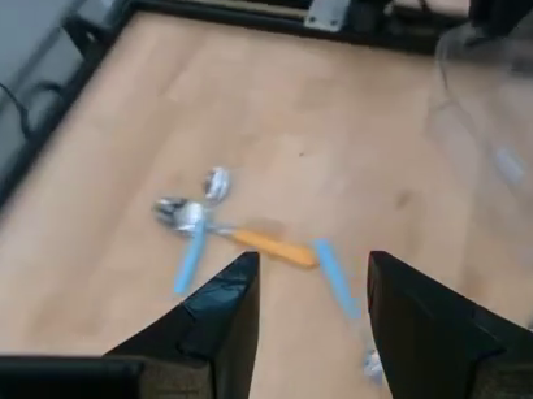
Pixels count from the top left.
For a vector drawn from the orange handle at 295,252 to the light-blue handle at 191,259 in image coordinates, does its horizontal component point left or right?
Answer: Left
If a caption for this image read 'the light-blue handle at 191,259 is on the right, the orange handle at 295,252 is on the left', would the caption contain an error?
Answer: Yes
